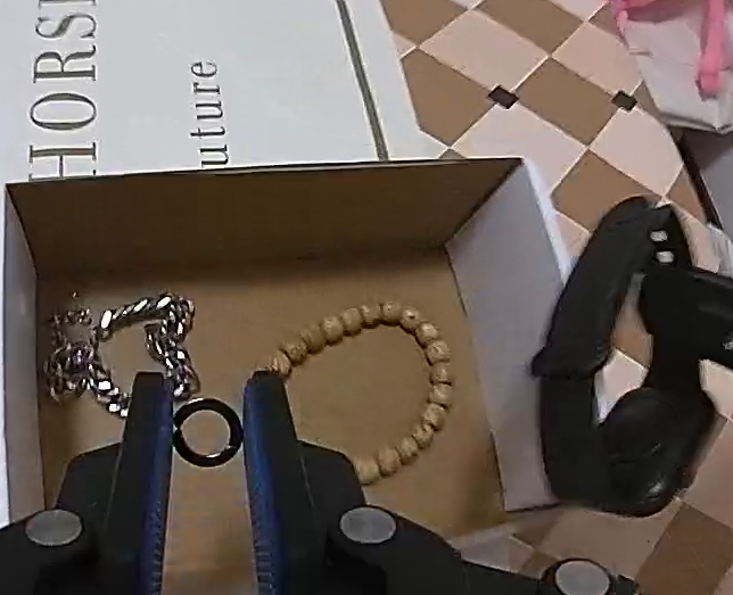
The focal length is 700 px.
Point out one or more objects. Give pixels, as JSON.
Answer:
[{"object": "small black ring", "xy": [206, 434]}]

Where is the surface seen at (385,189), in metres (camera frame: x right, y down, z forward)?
(0.007, -0.036, 0.232)

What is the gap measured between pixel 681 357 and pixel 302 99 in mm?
204

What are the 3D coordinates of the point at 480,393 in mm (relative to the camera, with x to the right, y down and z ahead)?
(46, 38, 276)

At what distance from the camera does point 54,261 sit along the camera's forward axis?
0.226 m

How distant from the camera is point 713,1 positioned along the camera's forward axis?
2.429 ft

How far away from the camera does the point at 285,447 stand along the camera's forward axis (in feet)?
0.313

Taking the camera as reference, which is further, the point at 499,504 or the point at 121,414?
the point at 499,504

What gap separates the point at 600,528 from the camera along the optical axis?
0.901 feet

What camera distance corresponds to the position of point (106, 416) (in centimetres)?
22.9

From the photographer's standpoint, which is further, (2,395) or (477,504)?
(477,504)

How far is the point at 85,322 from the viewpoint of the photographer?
0.773 ft

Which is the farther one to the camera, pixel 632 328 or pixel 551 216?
pixel 632 328

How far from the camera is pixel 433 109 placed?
12.74 inches

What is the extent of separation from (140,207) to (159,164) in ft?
0.225

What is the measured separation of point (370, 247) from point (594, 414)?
0.143 metres

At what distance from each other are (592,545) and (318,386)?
0.447 ft

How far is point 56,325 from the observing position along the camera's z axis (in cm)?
23.1
